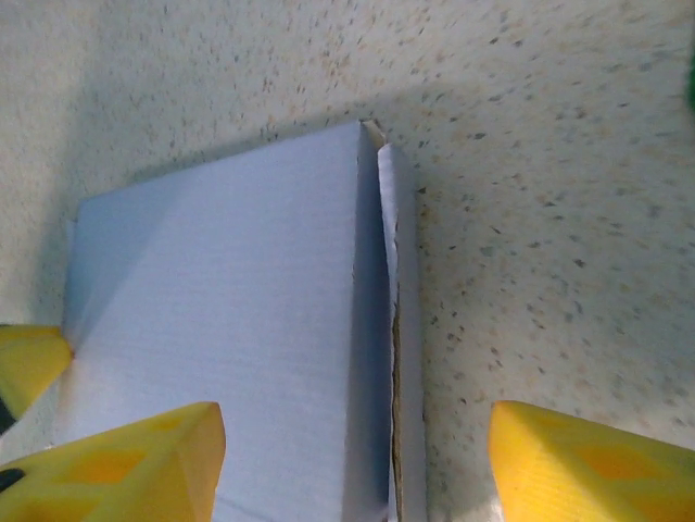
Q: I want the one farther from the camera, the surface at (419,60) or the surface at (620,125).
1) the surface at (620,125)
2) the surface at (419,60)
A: 2) the surface at (419,60)
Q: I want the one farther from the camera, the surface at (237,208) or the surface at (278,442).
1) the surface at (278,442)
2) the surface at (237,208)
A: 2) the surface at (237,208)
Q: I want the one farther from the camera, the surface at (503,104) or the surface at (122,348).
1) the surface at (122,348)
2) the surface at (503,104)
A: 1) the surface at (122,348)
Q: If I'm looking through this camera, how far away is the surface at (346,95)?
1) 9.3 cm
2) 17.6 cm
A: 2) 17.6 cm
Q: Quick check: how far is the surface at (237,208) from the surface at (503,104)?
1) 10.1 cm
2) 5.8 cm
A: 1) 10.1 cm
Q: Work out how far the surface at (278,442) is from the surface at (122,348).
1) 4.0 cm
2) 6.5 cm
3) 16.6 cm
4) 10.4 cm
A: 4) 10.4 cm
